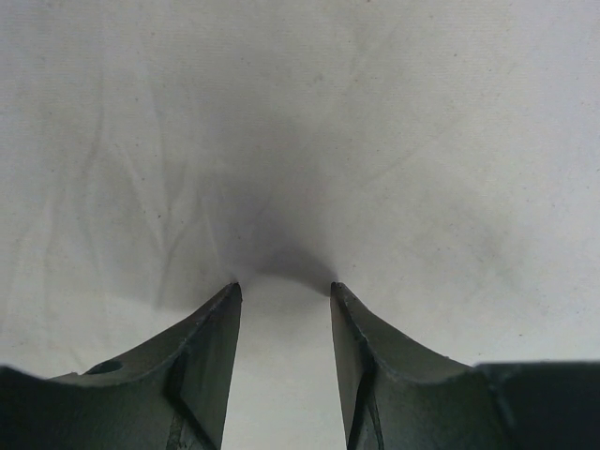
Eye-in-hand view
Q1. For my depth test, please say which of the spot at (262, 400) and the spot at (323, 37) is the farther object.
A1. spot at (262, 400)

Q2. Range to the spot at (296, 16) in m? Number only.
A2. 0.099

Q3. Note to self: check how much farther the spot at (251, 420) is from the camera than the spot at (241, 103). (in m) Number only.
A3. 0.094

